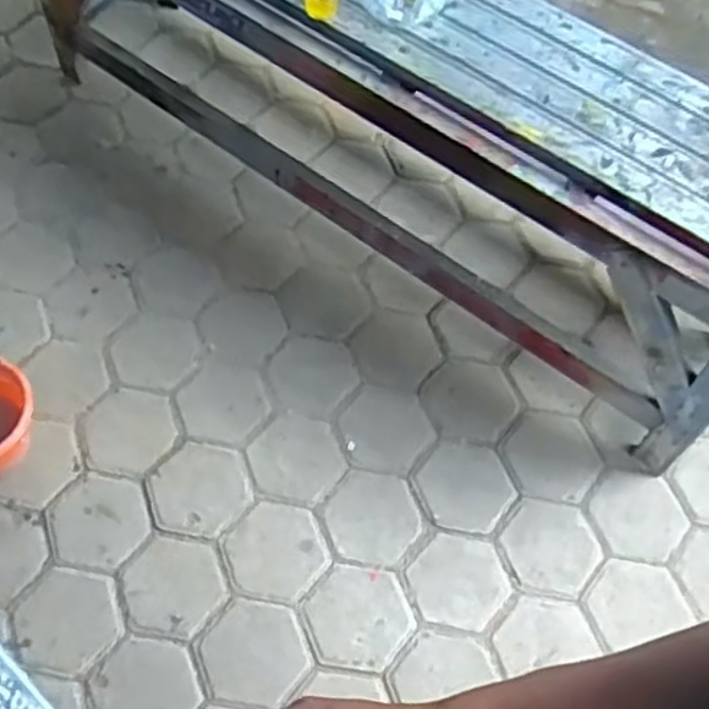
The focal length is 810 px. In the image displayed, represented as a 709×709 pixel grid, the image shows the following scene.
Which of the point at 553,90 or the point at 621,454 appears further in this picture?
the point at 621,454

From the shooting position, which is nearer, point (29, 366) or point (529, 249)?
point (29, 366)

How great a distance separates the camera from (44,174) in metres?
1.961

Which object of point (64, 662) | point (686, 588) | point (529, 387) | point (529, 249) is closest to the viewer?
point (64, 662)

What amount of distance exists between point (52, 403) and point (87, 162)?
0.626 m

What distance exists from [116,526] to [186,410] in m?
0.290

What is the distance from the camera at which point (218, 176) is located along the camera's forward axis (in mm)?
2017

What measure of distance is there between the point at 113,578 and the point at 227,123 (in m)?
1.045

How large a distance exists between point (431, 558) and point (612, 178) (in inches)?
29.20

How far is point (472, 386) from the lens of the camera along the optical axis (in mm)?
1731

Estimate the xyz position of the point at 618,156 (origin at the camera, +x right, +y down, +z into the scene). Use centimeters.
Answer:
(42.9, -31.4, 138.7)

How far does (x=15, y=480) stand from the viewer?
153.3 centimetres

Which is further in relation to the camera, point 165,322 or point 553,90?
point 165,322

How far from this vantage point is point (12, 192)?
194.1 cm

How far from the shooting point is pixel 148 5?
2.138m

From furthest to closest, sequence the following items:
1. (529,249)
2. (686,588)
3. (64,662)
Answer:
(529,249)
(686,588)
(64,662)

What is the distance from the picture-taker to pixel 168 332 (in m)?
1.773

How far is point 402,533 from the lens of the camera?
1554mm

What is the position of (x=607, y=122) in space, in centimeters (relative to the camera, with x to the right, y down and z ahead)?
(42.4, -38.2, 143.9)

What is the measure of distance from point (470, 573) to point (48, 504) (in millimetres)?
832

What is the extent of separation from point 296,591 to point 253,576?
8.6 cm

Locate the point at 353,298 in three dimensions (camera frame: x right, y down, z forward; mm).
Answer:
(-5, -119, 1858)

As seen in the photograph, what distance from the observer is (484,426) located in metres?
1.677
